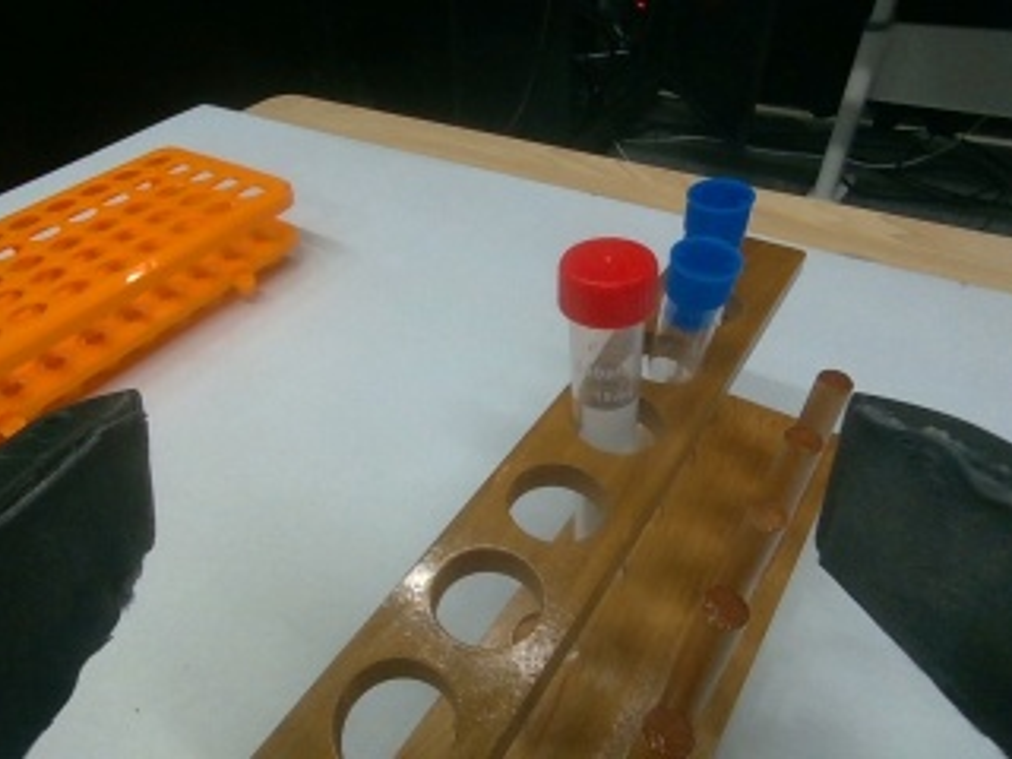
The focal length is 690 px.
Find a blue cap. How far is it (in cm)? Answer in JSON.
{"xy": [700, 276], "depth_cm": 15.8}
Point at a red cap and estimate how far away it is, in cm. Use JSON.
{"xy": [608, 264], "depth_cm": 14.5}
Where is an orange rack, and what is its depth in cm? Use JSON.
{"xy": [7, 320], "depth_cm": 30.5}
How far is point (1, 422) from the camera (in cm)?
29.8
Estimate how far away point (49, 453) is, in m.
0.07
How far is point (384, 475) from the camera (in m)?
0.28
